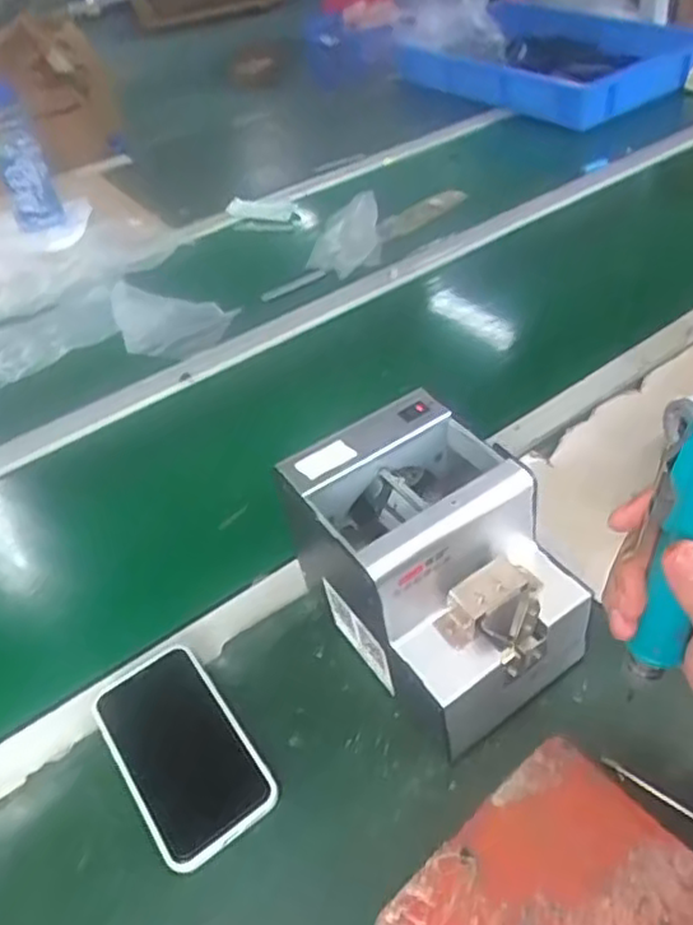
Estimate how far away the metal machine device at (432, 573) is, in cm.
48.6
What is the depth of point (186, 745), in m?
0.473
